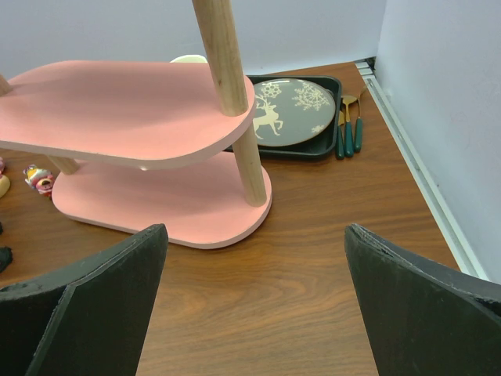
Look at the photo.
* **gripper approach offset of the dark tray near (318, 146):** 32.5 centimeters
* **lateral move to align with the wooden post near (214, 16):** 3.2 centimeters to the left
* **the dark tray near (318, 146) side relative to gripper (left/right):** right
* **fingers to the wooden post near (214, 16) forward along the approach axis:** 18.3 centimeters
